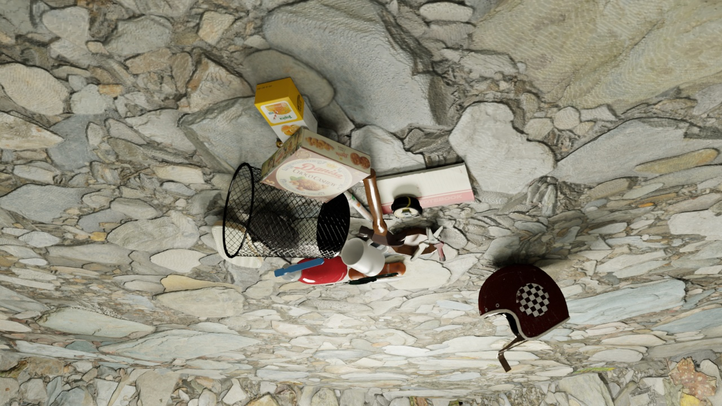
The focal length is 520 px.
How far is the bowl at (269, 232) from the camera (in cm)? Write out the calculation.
Edges: (249, 219), (297, 244)
Actual size parallel to the image plane ≈ 12.1 cm
Apparent size = √((297 - 249)² + (244 - 219)²) = 54 px
Depth = focal length · actual size / apparent size = 520 · 12.1 / 54 = 116.5 cm
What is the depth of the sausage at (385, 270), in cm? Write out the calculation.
Edges: (348, 273), (406, 268)
Actual size parallel to the image plane ≈ 16.3 cm
Apparent size = √((406 - 348)² + (273 - 268)²) = 58 px
Depth = focal length · actual size / apparent size = 520 · 16.3 / 58 = 146.1 cm
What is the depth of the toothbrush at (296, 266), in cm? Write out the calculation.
Edges: (274, 274), (324, 259)
Actual size parallel to the image plane ≈ 11.5 cm
Apparent size = √((324 - 274)² + (274 - 259)²) = 52 px
Depth = focal length · actual size / apparent size = 520 · 11.5 / 52 = 115.0 cm
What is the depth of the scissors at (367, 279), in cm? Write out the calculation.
Edges: (342, 283), (399, 274)
Actual size parallel to the image plane ≈ 15.2 cm
Apparent size = √((399 - 342)² + (283 - 274)²) = 58 px
Depth = focal length · actual size / apparent size = 520 · 15.2 / 58 = 136.3 cm
